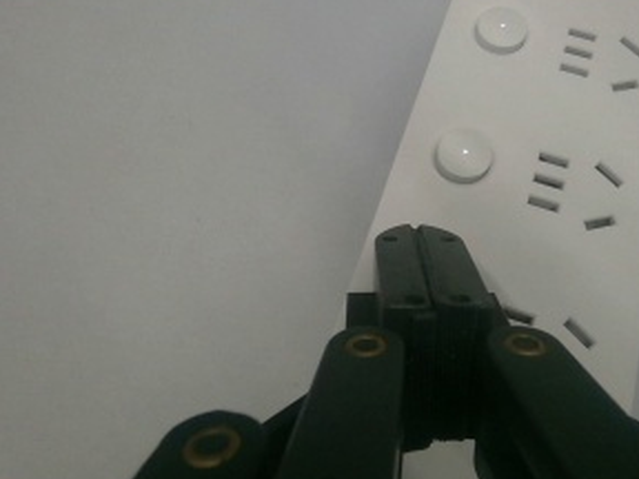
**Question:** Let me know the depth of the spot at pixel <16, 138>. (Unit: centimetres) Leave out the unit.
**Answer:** 17.0

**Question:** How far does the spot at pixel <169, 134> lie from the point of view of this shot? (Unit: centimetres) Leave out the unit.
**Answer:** 16.7

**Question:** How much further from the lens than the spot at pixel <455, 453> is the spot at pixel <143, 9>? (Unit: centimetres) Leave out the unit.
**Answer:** 10.4

